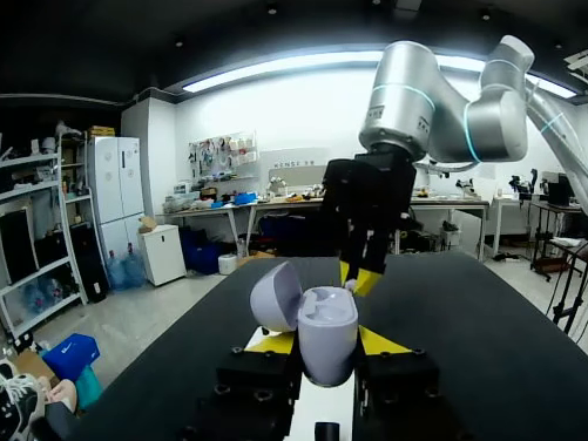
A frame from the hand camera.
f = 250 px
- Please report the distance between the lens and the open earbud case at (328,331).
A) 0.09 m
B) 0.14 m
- A)
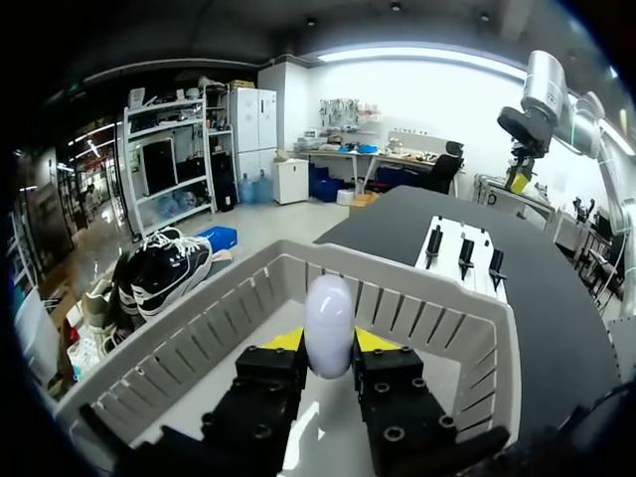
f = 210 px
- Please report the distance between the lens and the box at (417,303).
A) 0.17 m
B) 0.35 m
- A)
